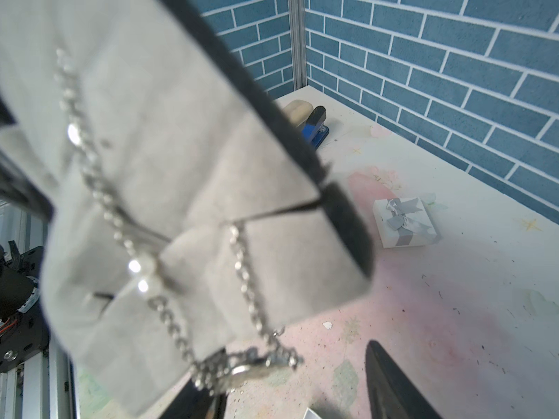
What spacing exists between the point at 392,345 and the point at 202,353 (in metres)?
0.323

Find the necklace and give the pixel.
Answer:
(138, 268)

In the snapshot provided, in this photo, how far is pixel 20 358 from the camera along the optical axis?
33.1 centimetres

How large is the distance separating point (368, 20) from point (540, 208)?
1.591ft

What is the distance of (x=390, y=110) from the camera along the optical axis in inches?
22.36

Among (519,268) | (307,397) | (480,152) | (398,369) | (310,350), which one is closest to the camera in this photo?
(398,369)

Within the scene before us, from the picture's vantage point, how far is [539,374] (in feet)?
0.844

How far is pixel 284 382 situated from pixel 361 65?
0.642 metres

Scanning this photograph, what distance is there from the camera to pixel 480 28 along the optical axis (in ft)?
1.212

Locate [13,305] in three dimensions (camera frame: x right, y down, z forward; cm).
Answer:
(-38.5, 13.0, 35.6)

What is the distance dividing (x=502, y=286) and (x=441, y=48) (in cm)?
39.4

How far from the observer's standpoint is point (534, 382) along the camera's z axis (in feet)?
0.831

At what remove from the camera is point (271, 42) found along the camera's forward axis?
688 millimetres

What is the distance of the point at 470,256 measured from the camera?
0.356 meters

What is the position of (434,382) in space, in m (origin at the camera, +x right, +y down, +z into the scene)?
(0.183, 0.192, 0.264)

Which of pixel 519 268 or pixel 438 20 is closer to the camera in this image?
pixel 519 268

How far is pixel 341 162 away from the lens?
520mm

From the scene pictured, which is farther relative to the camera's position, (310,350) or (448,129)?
(448,129)
